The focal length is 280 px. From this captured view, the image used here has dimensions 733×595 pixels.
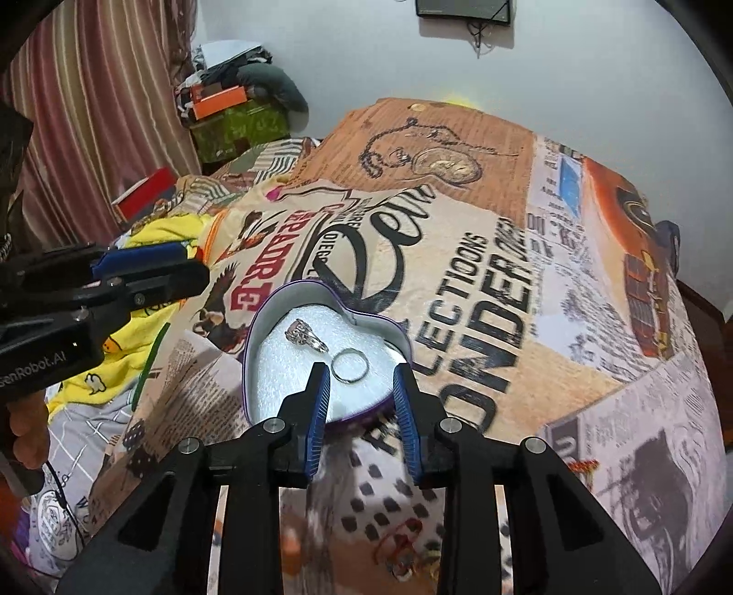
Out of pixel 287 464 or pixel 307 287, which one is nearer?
pixel 287 464

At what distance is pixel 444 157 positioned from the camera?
1.547ft

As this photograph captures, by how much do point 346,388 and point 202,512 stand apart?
0.108m

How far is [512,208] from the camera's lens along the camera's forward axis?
0.365 m

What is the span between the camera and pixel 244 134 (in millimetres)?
1224

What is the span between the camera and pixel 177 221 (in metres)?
0.423

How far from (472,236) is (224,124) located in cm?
147.1

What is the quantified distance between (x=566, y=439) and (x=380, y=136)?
557mm

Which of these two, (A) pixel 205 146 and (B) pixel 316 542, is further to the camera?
(A) pixel 205 146

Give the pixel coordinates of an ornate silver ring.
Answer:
(300, 332)

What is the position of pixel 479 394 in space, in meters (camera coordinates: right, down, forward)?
(0.076, 0.057, 0.158)

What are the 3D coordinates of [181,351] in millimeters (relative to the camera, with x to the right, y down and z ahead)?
(-158, 43, 217)

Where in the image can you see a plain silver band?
(350, 365)

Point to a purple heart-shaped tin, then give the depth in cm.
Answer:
[256,320], 17.0 cm

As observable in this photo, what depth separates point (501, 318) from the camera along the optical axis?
18.0 centimetres

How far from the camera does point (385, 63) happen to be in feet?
3.234

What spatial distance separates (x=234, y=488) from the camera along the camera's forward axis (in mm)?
52

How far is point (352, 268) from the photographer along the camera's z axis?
0.220 metres

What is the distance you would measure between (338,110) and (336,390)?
160.7cm

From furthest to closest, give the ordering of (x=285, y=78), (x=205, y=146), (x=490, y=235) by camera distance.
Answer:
(x=205, y=146) > (x=285, y=78) > (x=490, y=235)
